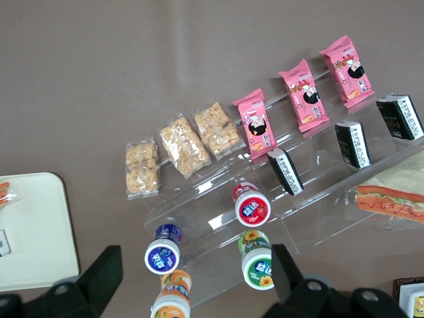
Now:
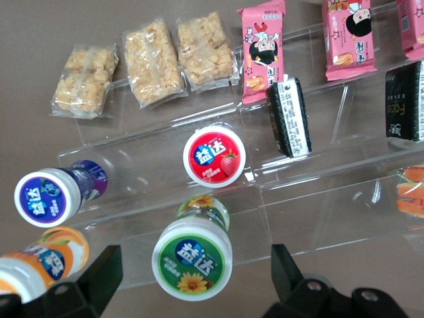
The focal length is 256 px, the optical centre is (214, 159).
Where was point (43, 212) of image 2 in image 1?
[163, 265]
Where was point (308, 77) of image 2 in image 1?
[287, 125]
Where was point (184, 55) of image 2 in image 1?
[205, 137]
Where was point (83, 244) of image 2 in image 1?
[187, 276]
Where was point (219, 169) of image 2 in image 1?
[258, 216]
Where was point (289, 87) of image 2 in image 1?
[282, 158]
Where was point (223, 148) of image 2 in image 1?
[257, 204]
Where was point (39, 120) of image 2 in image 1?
[110, 200]
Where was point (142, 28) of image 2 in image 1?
[170, 124]
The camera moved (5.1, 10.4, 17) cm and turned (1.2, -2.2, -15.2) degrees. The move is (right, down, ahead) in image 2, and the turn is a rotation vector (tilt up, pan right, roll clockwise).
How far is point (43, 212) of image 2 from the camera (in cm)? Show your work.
In image 1: (163, 265)
Lens distortion: small
Corrected for the turn = (163, 265) rotated by (-1.2, 2.2, 15.2) degrees = (146, 254)
Disparity in x = 146 - 43 = 103 px
Pixels from centre = 146 - 214 = -68 px
Depth = (focal length · move right - pixels from centre · move ahead) / disparity = (256 · 5.1 - (-68) · 17) / 103 = (1305.6 - (-1156)) / 103 = 2461.6 / 103 = 23.9 cm
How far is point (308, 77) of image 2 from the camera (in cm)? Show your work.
In image 1: (287, 125)
Lens distortion: small
Corrected for the turn = (287, 125) rotated by (-1.2, 2.2, 15.2) degrees = (303, 152)
Disparity in y = 152 - 77 = 75 px
Pixels from centre = 152 - 159 = -7 px
Depth = (focal length · move down - pixels from centre · move ahead) / disparity = (256 · 10.4 - (-7) · 17) / 75 = (2662.4 - (-119)) / 75 = 2781.4 / 75 = 37.1 cm
